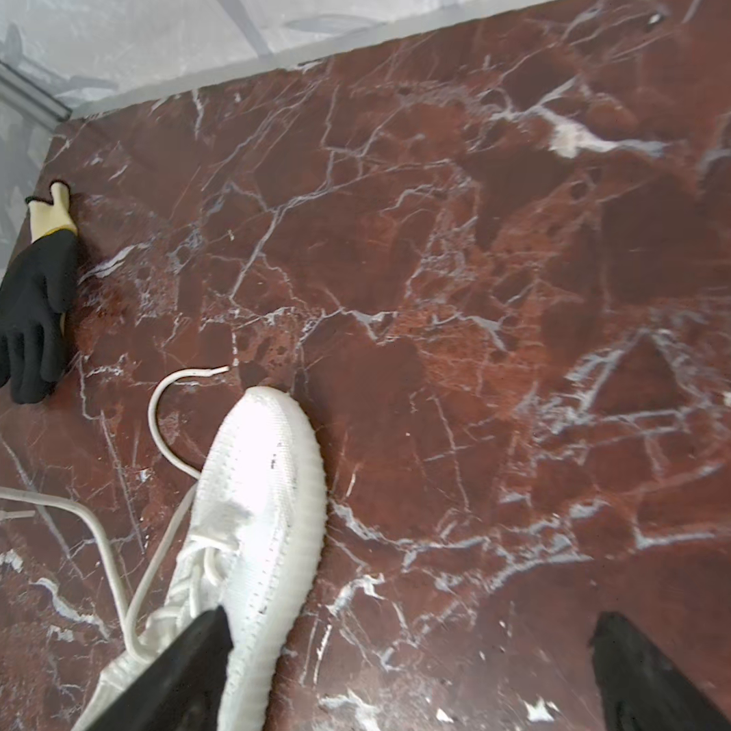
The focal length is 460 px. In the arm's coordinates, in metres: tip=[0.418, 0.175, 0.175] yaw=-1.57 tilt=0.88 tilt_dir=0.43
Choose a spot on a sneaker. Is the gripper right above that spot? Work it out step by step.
Sneaker: pixel (250, 554)
Where the gripper would land: (547, 567)
Error right in the image ≈ -0.166 m
Error up in the image ≈ 0.006 m
Image right, in the arm's axes = (cos(yaw), sin(yaw)) = (cos(-1.57), sin(-1.57)) = (0.001, -1.000)
Image up, in the arm's axes = (-sin(yaw), cos(yaw)) = (1.000, 0.001)
Move = error right · image right + error up · image up = -0.166 · (0.001, -1.000) + 0.006 · (1.000, 0.001) = (0.006, 0.166) m
Goal = tip + move = (0.418, 0.175) + (0.006, 0.166) = (0.424, 0.341) m
Length of the move = √(0.006² + 0.166²) = 0.166 m
Lined up (within 0.02 m)? 0.166 ≥ 0.02, so no
